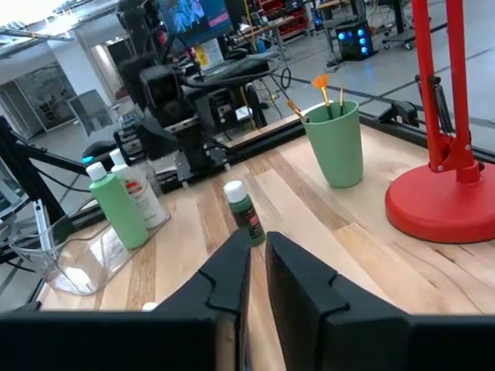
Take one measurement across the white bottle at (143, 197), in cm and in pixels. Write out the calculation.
Real size ≈ 16.7 cm
Endpoints: (114, 151), (160, 224)
Size in pixels = √((160 - 114)² + (224 - 151)²) = 86 px
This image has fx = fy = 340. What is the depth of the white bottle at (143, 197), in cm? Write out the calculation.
Distance from the camera = focal length × real size / size in pixels = 340 × 16.7 / 86 = 66.0 cm
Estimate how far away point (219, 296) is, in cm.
6.4
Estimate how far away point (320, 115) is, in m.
0.546
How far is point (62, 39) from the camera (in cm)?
458.4
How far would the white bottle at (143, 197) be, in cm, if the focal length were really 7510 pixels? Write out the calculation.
Distance from the camera = focal length × real size / size in pixels = 7510 × 16.7 / 86 = 1458.3 cm
